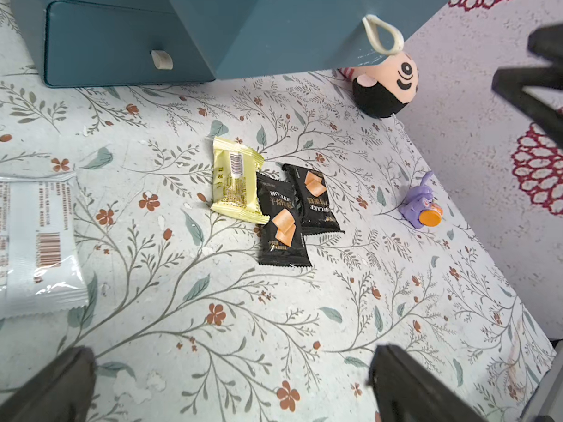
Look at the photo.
Q1. Along the line the hand is pointing, how far ahead of the fingertips does the whitish packet located at 33,280 lie in centimeters?
A1. 6.7 cm

Q2. Say how the jaws should travel, in their own frame, to arrive at the drawer located at 273,7. Give it in centimeters.
A2. right: 1.1 cm, then up: 9.1 cm, then forward: 5.8 cm

Q3. How far the fingers are from the small purple plastic toy in centimeters?
A3. 40.4 cm

